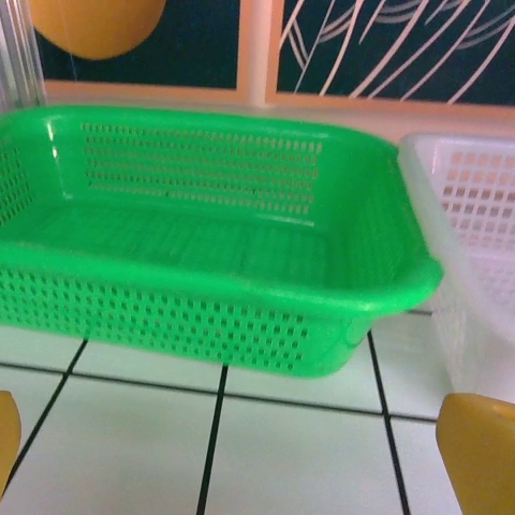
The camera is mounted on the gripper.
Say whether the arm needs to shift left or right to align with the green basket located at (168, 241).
Left.
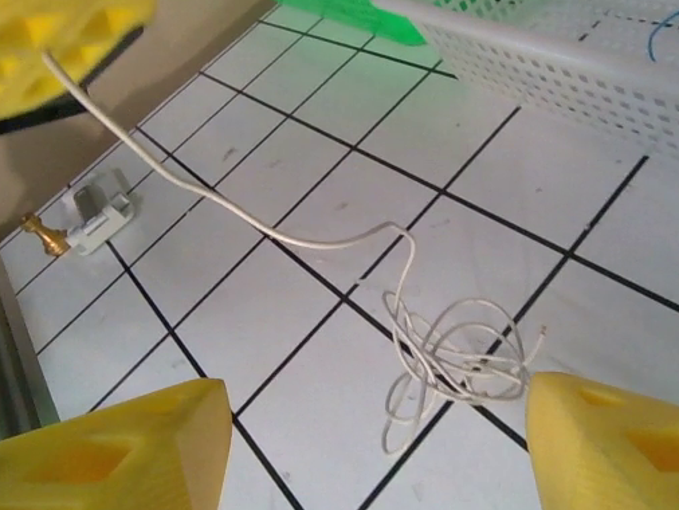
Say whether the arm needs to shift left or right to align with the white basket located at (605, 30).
Right.
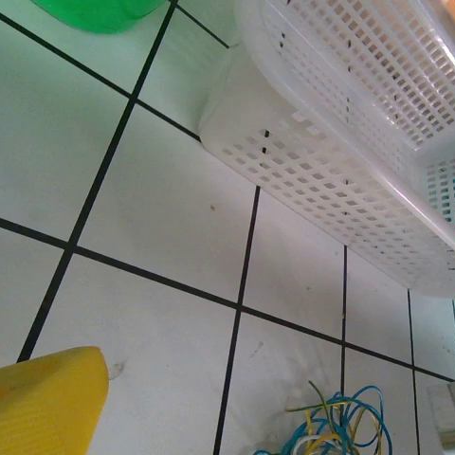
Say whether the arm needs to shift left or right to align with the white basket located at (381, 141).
Right.
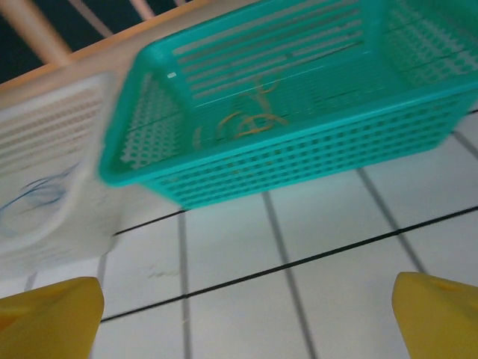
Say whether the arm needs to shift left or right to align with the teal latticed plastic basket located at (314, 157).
Right.
